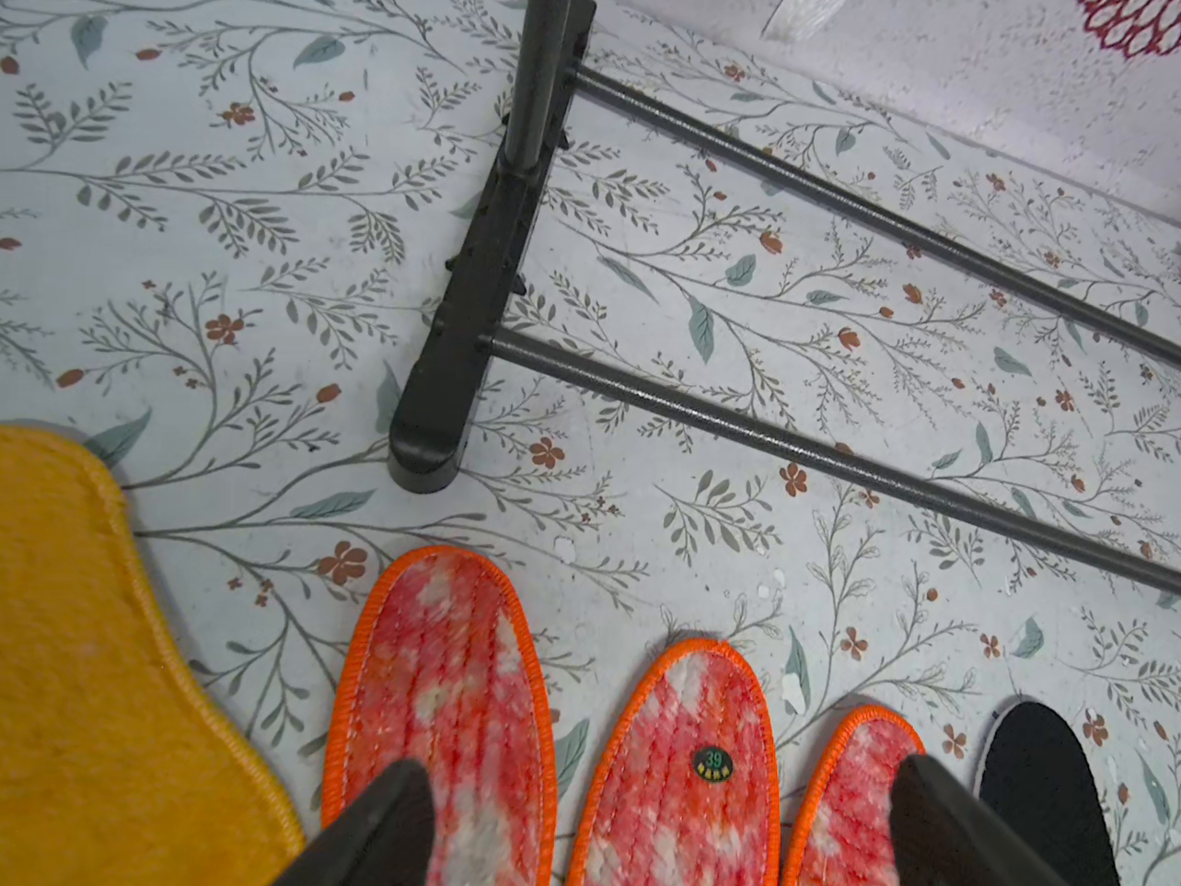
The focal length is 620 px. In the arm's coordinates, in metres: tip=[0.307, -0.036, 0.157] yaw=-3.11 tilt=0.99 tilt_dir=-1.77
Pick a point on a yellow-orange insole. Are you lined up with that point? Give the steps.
Yellow-orange insole: pixel (46, 714)
Going straight down, the gripper lands at: (543, 785)
Gap right in the picture ≈ -0.151 m
Gap up in the picture ≈ 0.019 m
Picture right, in the arm's axes = (cos(yaw), sin(yaw)) = (cos(-3.11), sin(-3.11)) = (-1.000, -0.032)
Picture up, in the arm's axes = (-sin(yaw), cos(yaw)) = (0.032, -1.000)
Move = gap right * picture right + gap up * picture up = -0.151 * (-1.000, -0.032) + 0.019 * (0.032, -1.000) = (0.152, -0.014) m
Target = tip + move = (0.307, -0.036) + (0.152, -0.014) = (0.459, -0.050) m
Length of the move = sqrt(0.152^2 + (-0.014)^2) = 0.153 m
Lined up (within 0.02 m)? 0.153 >= 0.02, so no
